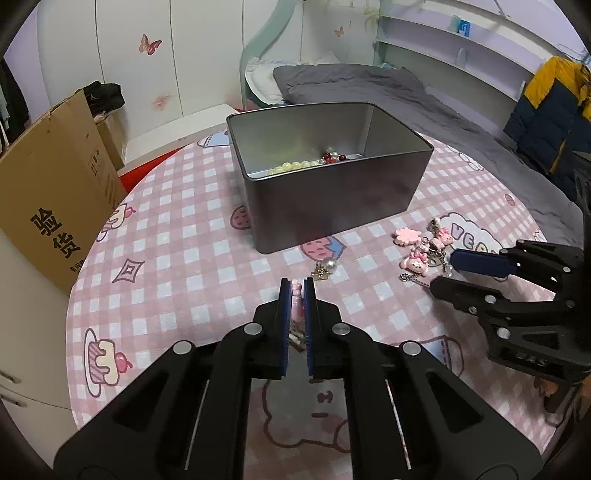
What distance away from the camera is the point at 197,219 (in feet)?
0.59

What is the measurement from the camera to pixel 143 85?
0.81m

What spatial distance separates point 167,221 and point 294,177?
0.419 ft

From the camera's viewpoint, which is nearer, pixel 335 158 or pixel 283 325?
pixel 283 325

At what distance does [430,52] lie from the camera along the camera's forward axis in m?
1.02

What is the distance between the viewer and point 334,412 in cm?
9.4

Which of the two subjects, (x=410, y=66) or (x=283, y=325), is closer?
(x=283, y=325)

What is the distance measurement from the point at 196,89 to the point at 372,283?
4.357 ft

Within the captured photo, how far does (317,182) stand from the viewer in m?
0.13

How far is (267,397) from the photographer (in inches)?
3.91

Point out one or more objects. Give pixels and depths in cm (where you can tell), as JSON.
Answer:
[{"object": "loose pearl charm", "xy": [329, 266], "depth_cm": 15.5}, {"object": "small pink charm", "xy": [296, 295]}, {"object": "round table", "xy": [177, 236], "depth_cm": 16.7}, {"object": "open grey metal tin", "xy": [332, 192], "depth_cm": 13.7}]

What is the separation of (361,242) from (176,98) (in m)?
1.29

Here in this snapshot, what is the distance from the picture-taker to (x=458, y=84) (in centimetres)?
101.2

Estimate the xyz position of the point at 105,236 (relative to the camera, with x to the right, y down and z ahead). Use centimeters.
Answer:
(-18.3, 0.8, 16.2)

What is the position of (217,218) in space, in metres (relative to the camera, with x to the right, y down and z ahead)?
(-0.066, -0.008, 0.181)

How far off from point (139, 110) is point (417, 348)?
4.526 ft

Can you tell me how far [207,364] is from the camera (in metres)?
0.06

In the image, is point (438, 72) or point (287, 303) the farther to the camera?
point (438, 72)
